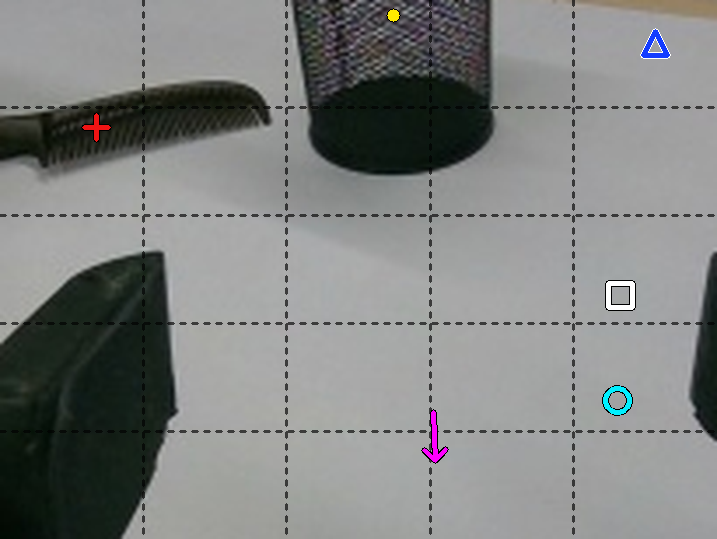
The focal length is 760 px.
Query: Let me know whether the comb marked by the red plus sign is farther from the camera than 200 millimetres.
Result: yep
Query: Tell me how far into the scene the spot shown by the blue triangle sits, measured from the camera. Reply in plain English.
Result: Looks like 389 millimetres.
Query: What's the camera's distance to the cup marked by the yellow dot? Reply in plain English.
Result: Its depth is about 272 millimetres.
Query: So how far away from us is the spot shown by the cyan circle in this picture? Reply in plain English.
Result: About 213 millimetres from the camera.
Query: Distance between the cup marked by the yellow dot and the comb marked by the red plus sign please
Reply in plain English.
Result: I'd say 161 millimetres.
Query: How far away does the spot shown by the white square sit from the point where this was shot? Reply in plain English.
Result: The camera is 245 millimetres from the spot shown by the white square.
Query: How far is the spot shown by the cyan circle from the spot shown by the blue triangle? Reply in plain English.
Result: roughly 248 millimetres
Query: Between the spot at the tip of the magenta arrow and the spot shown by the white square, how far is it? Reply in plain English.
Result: It's about 88 millimetres.
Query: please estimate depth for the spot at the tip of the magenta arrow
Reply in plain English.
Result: Approximately 203 millimetres.
